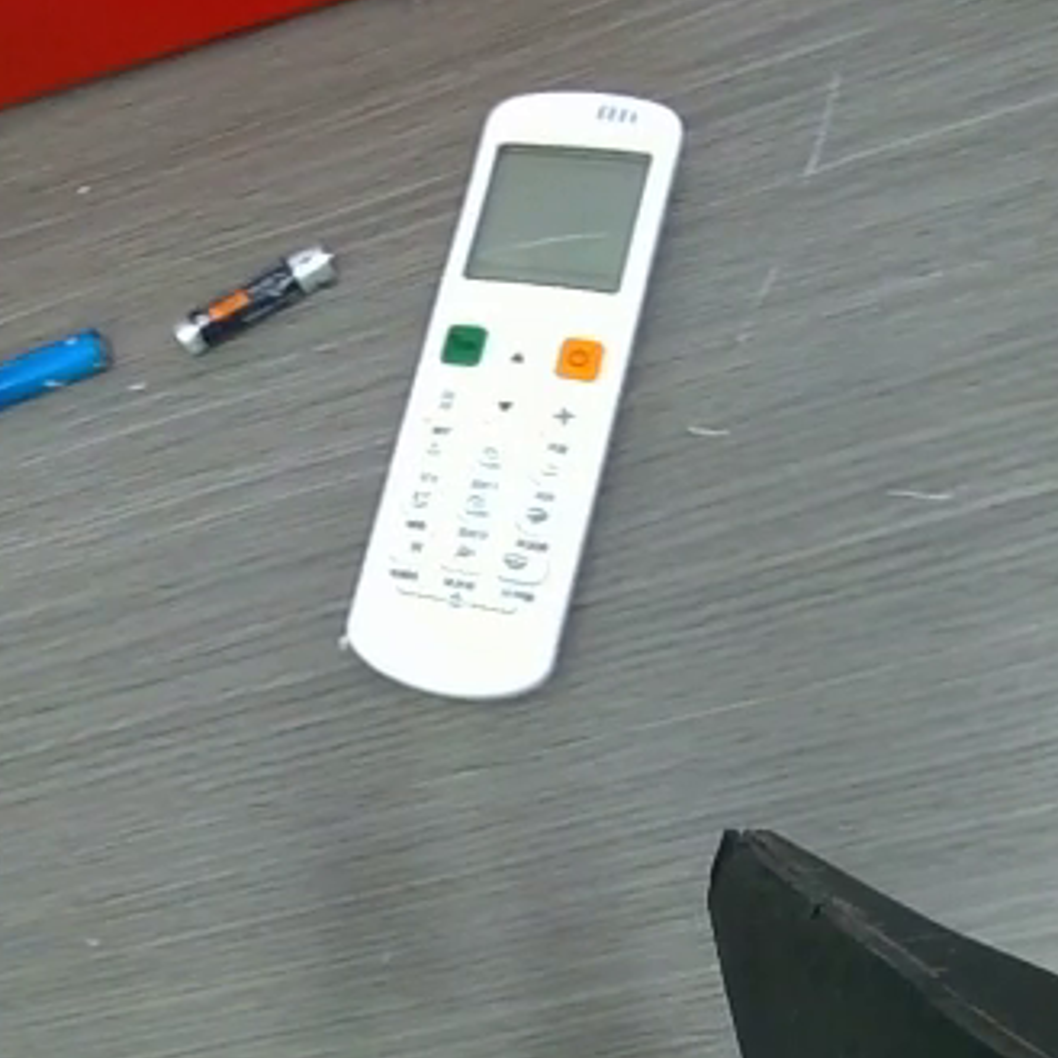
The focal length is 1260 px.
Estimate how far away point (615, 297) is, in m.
0.27
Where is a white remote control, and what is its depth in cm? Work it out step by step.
Position in the image: (461, 606)
Endpoints: (420, 367), (614, 416)
Size in pixels = √((614 − 420)² + (416 − 367)²) = 200 px
Actual size ≈ 4.5 cm
Depth = focal length × actual size / size in pixels = 1260 × 4.5 / 200 = 28.4 cm
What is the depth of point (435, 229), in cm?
31.2
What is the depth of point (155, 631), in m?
0.31
